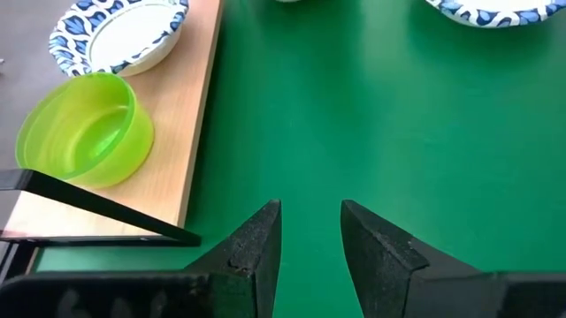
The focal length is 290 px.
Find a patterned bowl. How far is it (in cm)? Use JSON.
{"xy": [115, 35], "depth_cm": 38.4}
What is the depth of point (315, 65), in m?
0.363
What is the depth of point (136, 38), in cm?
38.1
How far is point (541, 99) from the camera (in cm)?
28.5
